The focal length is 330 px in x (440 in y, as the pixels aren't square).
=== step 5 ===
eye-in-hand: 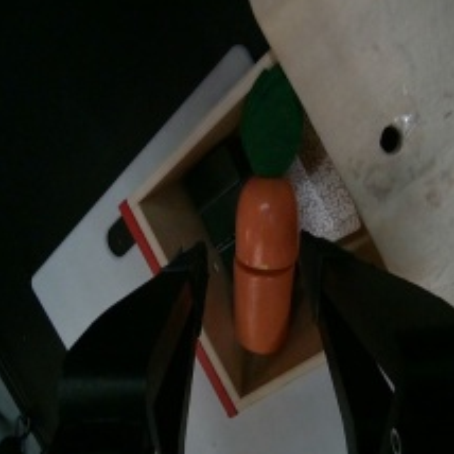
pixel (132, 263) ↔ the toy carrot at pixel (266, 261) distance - 0.16 metres
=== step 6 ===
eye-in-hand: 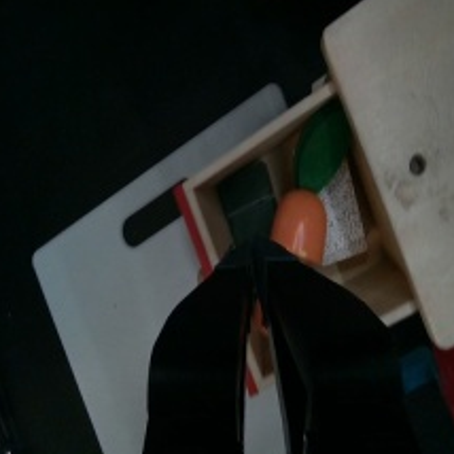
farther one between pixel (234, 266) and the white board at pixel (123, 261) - the white board at pixel (123, 261)
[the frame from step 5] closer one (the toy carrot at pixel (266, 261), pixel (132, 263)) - the toy carrot at pixel (266, 261)
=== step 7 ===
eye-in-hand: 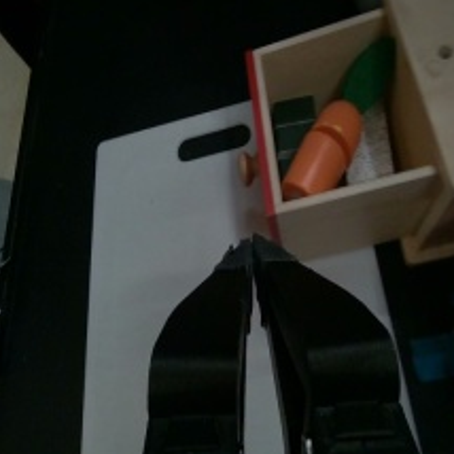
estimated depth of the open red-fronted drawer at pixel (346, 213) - 0.24 metres
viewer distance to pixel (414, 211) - 0.25 metres
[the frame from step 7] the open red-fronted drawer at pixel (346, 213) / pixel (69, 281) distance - 0.28 metres
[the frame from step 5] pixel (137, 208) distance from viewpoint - 0.19 metres
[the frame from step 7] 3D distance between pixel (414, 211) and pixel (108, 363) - 0.28 metres
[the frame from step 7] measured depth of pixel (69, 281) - 0.35 metres
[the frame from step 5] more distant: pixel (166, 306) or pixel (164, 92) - pixel (164, 92)
